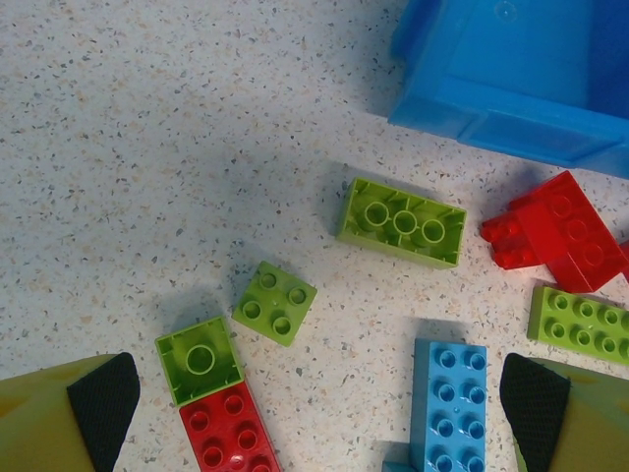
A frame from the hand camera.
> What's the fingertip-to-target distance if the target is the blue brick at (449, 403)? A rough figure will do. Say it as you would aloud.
five inches
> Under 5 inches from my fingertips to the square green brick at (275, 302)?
yes
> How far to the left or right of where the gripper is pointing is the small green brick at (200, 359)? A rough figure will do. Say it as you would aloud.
left: two inches
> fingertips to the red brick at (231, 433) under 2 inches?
no
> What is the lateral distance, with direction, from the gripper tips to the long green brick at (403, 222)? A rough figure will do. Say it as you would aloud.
right: two inches
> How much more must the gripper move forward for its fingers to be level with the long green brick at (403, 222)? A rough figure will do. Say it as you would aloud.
five inches
